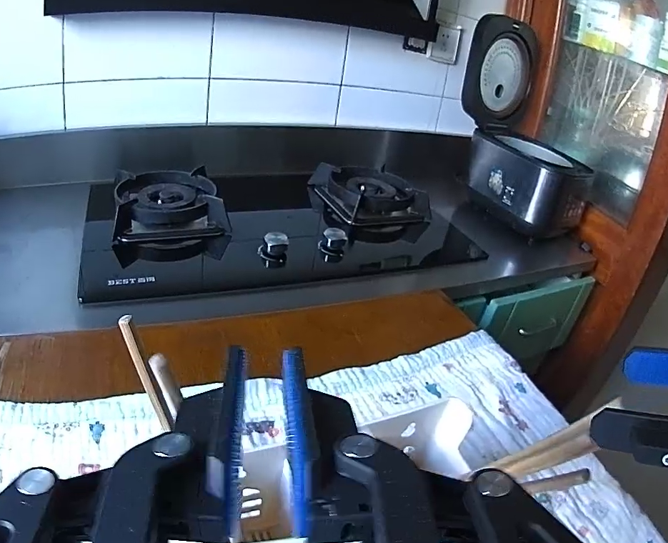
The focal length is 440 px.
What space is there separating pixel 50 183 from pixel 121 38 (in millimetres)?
357

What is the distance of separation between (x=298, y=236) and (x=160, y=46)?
0.507m

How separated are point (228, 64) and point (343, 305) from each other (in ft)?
2.017

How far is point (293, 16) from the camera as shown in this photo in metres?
0.823

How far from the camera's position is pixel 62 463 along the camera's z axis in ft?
1.053

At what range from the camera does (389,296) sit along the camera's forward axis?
665mm

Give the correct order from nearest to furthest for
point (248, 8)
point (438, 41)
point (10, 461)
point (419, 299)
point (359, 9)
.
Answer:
point (10, 461) < point (419, 299) < point (248, 8) < point (359, 9) < point (438, 41)

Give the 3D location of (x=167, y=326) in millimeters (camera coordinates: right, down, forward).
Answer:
(-206, 70, 521)

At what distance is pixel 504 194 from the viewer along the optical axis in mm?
956

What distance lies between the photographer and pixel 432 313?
64.4 cm

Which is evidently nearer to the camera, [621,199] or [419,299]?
[419,299]

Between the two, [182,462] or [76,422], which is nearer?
[182,462]

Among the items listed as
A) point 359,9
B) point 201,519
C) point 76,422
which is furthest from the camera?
point 359,9

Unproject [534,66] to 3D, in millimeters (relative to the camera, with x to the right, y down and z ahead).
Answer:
(580, -549, 1042)

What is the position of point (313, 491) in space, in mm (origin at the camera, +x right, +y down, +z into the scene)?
(-3, 39, 72)

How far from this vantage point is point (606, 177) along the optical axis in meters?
1.006

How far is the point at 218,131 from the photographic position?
3.065 feet

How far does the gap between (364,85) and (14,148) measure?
2.786ft

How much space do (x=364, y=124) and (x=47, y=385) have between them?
96.2 centimetres

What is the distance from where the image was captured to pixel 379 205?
891mm

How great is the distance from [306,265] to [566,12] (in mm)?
1032

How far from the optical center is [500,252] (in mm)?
891

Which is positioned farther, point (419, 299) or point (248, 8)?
point (248, 8)
